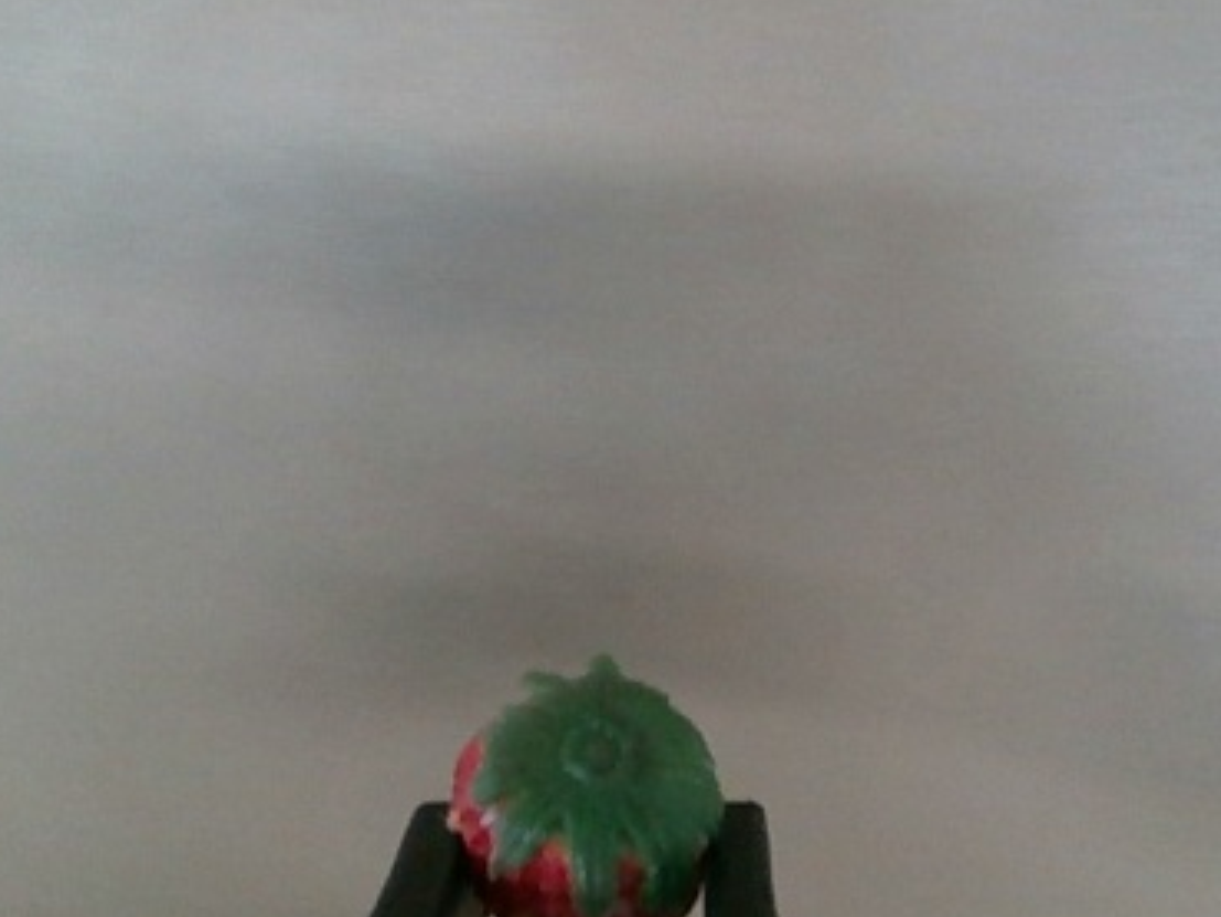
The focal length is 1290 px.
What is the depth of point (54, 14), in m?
0.292
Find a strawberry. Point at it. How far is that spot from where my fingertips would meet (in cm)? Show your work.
Where the fingertips would meet: at (589, 868), depth: about 16.4 cm
Strawberry: at (587, 812), depth: about 14.3 cm
Forward = object depth - fingertip depth = 14.3 - 16.4 = -2.1 cm
Right of the fingertips: about 0.1 cm
Down from the fingertips: about -1.4 cm
Distance = sqrt(forward^2 + right^2 + down^2) = sqrt((-2.1)^2 + 0.1^2 + (-1.4)^2) = 2.5 cm
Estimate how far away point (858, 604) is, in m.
0.265
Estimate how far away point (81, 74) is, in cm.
29.2
